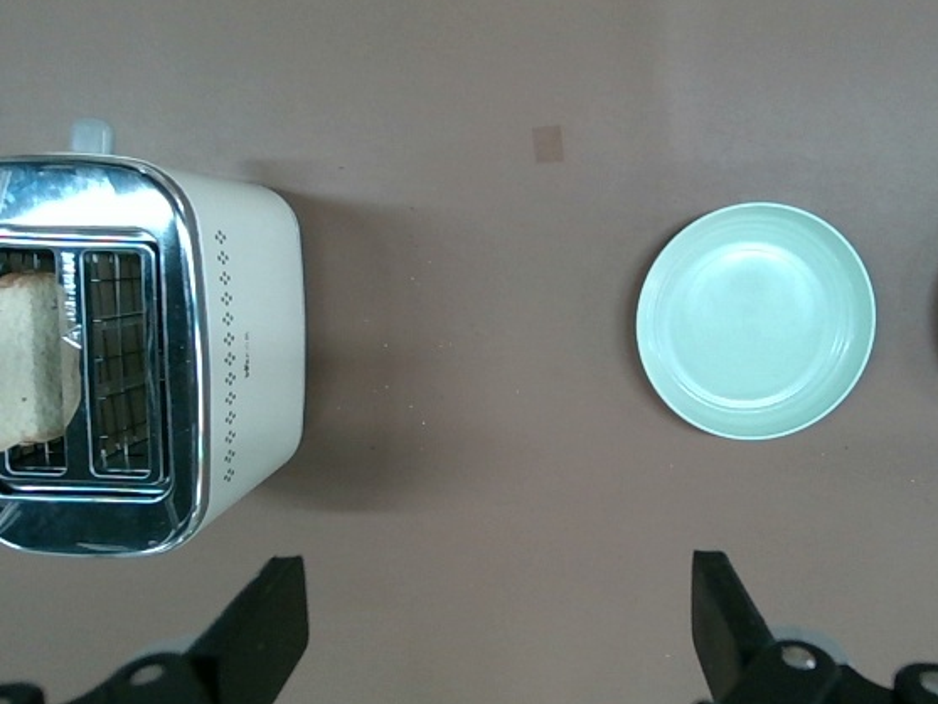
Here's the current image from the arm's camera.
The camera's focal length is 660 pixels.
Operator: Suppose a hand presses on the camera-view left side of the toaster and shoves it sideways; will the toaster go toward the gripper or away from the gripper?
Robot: toward the gripper
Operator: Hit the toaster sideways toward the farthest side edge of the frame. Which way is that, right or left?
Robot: right
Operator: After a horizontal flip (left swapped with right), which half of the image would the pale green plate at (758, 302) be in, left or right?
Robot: left
